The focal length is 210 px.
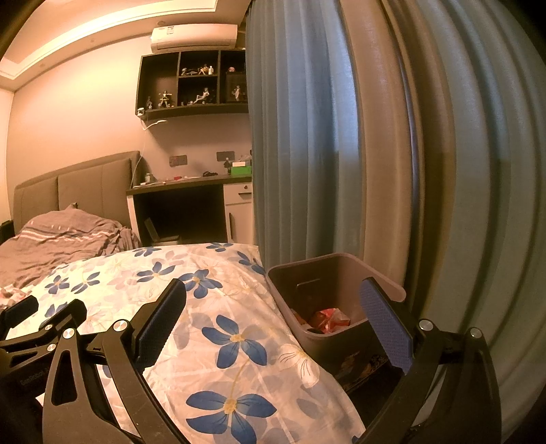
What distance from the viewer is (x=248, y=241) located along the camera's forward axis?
160.6cm

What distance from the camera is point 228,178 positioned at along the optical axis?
145.1cm

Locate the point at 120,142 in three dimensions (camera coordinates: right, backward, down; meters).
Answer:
(-1.431, -1.508, -0.770)

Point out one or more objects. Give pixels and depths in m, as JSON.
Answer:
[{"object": "brown trash bin", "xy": [320, 276], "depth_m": 0.518}]

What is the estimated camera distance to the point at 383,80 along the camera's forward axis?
0.387m

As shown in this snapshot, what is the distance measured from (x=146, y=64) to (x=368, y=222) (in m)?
2.094

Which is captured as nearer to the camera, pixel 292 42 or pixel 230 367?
pixel 230 367

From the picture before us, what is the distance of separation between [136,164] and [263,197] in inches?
47.56

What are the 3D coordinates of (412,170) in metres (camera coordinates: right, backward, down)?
(0.294, -0.362, -0.112)

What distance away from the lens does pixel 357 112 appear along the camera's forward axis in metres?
0.540

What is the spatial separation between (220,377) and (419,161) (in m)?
0.519

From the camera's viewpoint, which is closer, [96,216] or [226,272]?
[226,272]

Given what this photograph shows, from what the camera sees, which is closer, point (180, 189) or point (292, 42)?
point (292, 42)

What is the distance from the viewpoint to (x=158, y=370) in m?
0.199

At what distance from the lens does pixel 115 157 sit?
1473 mm

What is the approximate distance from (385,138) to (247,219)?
1.221 meters

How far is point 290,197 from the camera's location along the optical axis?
949 mm

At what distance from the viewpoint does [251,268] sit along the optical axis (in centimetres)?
52.5
